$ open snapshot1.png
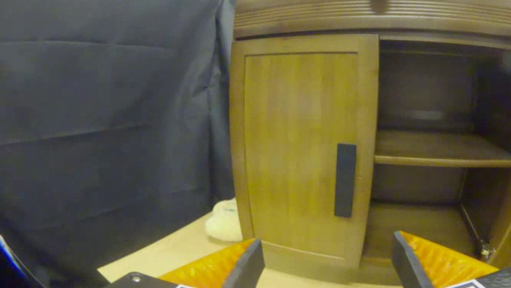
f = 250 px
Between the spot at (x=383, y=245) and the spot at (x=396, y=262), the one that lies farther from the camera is the spot at (x=383, y=245).
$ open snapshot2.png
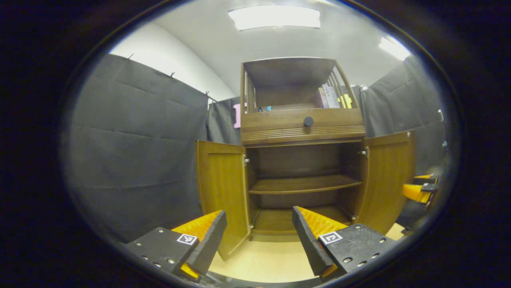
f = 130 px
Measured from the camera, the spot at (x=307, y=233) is 3 inches away.
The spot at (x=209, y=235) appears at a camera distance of 3 inches.
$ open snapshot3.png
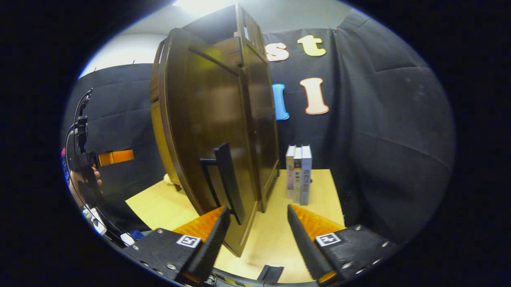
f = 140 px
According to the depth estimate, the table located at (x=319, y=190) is 22 inches from the camera.
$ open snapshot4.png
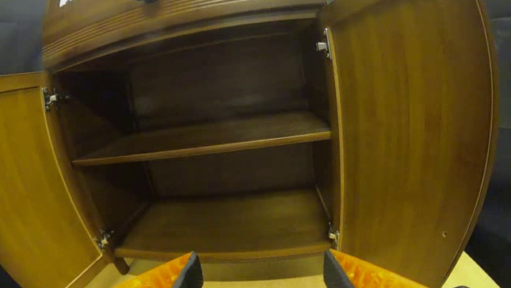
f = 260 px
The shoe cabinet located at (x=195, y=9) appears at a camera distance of 14 inches.
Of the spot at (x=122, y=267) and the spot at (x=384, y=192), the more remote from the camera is the spot at (x=122, y=267).
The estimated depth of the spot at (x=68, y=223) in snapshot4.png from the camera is 16 inches.
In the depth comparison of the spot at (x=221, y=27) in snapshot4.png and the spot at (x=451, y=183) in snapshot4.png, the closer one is the spot at (x=451, y=183) in snapshot4.png.
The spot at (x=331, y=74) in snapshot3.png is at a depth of 29 inches.
